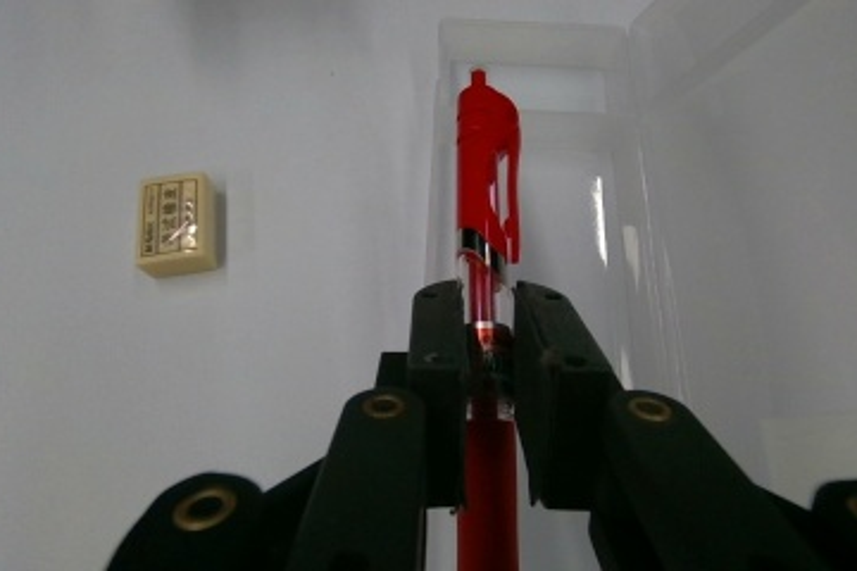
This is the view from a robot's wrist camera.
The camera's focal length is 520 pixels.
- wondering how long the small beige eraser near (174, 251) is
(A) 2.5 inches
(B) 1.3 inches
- B
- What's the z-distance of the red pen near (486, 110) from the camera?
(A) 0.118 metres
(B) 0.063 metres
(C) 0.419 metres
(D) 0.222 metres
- A
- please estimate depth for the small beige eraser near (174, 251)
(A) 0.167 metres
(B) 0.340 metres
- A
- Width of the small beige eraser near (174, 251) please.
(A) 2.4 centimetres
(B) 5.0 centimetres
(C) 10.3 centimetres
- A
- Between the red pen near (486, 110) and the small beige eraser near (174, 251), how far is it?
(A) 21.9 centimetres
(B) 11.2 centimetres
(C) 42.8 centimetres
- B
